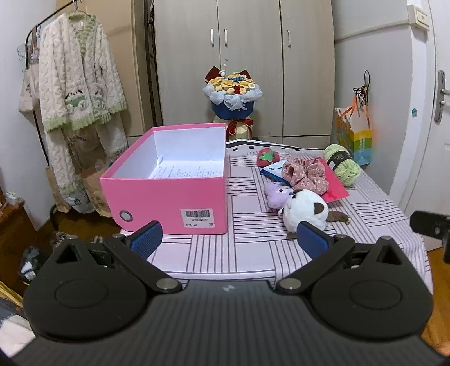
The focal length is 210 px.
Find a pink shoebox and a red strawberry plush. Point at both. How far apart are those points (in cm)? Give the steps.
Pink shoebox: pixel (169, 197), depth ≈ 30.4 cm
Red strawberry plush: pixel (267, 156), depth ≈ 54.8 cm
Difference in the image plane ≈ 20.9 cm
Depth difference = 54.8 - 30.4 = 24.4 cm
Distance = √(difference in the image plane² + depth difference²) = √(20.9² + 24.4²) = 32.1 cm
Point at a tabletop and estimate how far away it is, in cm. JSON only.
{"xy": [247, 253], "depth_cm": 30.3}
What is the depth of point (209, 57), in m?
1.018
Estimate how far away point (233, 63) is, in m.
1.040
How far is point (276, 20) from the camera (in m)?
0.924
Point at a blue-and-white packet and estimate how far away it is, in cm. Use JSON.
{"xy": [271, 172], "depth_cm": 48.0}
